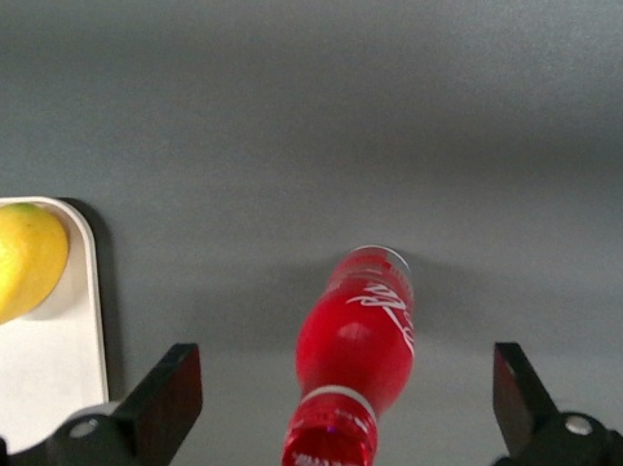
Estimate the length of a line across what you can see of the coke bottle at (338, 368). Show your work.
Real span ≈ 4.4 cm
Edge pixels: (295, 363), (409, 377)
Span in the image = √((409 - 295)² + (377 - 363)²) = 115 px
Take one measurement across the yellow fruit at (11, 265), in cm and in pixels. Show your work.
Real span ≈ 6.8 cm
Edge pixels: (11, 204), (11, 320)
Span in the image = 320 - 204 = 116 px
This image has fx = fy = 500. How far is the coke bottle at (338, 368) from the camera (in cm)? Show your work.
Depth = focal length · real span / span in the image = 500 · 4.4 / 115 = 19.1 cm
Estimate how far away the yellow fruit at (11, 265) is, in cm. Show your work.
Depth = focal length · real span / span in the image = 500 · 6.8 / 116 = 29.3 cm
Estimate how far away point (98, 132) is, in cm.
32.0
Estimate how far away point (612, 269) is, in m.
0.309
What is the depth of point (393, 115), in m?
0.310
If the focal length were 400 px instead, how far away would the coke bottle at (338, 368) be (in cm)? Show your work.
Depth = focal length · real span / span in the image = 400 · 4.4 / 115 = 15.3 cm
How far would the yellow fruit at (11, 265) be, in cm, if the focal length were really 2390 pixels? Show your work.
Depth = focal length · real span / span in the image = 2390 · 6.8 / 116 = 140.1 cm
